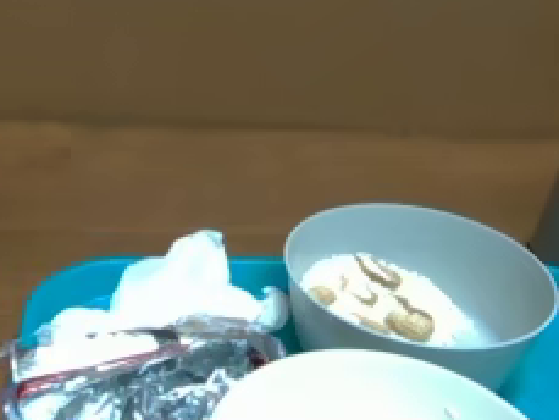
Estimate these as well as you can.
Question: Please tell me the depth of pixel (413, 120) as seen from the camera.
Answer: 646 millimetres

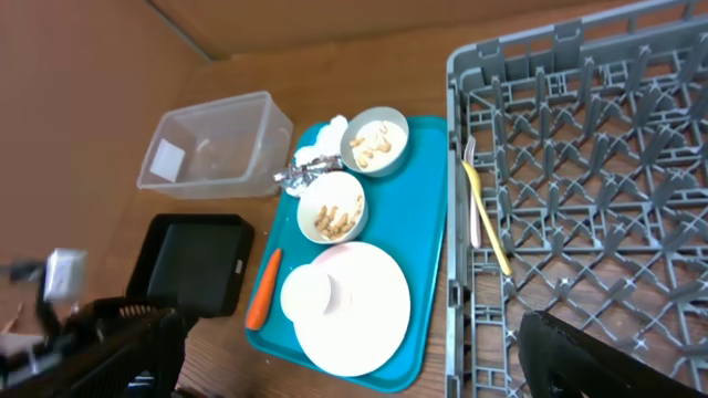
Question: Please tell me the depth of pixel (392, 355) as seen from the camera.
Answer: 480 millimetres

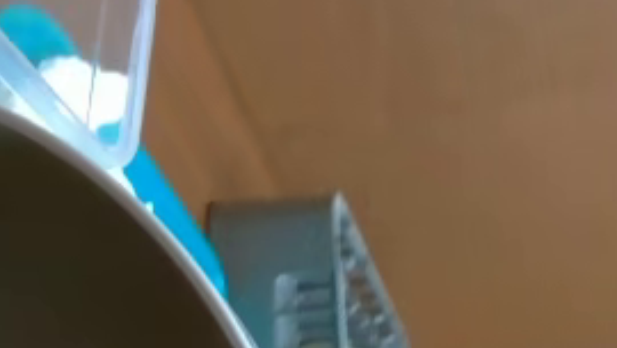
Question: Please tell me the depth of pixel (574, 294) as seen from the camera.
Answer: 1042 millimetres

